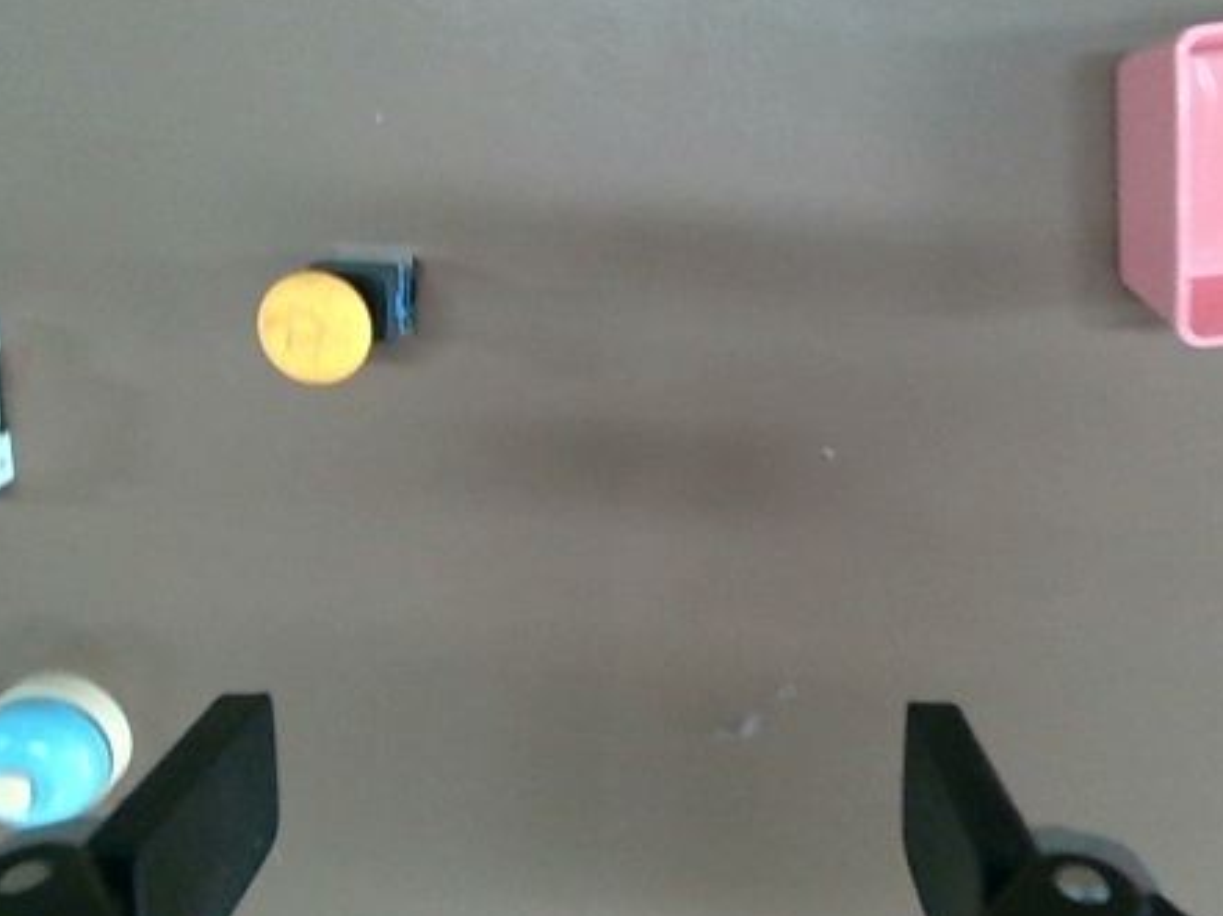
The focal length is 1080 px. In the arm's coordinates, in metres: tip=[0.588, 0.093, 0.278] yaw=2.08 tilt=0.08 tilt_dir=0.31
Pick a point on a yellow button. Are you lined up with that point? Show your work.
Yellow button: at (316, 327)
Spot straight below the gripper: (649, 346)
Error right in the image ≈ -0.112 m
Error up in the image ≈ 0.023 m
Image right, in the arm's axes = (cos(yaw), sin(yaw)) = (cos(2.08), sin(2.08)) = (-0.487, 0.873)
Image up, in the arm's axes = (-sin(yaw), cos(yaw)) = (-0.873, -0.487)
Move = error right × image right + error up × image up = -0.112 × (-0.487, 0.873) + 0.023 × (-0.873, -0.487) = (0.034, -0.109) m
New position = tip + move = (0.588, 0.093) + (0.034, -0.109) = (0.622, -0.016) m
Distance to move = √(0.034² + (-0.109)²) = 0.114 m
Lined up (within 0.02 m)? 0.114 ≥ 0.02, so no
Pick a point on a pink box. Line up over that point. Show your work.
Pink box: at (1144, 184)
Spot straight below the gripper: (649, 346)
Error right in the image ≈ 0.188 m
Error up in the image ≈ 0.067 m
Image right, in the arm's axes = (cos(yaw), sin(yaw)) = (cos(2.08), sin(2.08)) = (-0.487, 0.873)
Image up, in the arm's axes = (-sin(yaw), cos(yaw)) = (-0.873, -0.487)
Move = error right × image right + error up × image up = 0.188 × (-0.487, 0.873) + 0.067 × (-0.873, -0.487) = (-0.150, 0.131) m
New position = tip + move = (0.588, 0.093) + (-0.150, 0.131) = (0.438, 0.224) m
Distance to move = √((-0.150)² + 0.131²) = 0.199 m
Lined up before moving (within 0.02 m)? 0.199 ≥ 0.02, so no
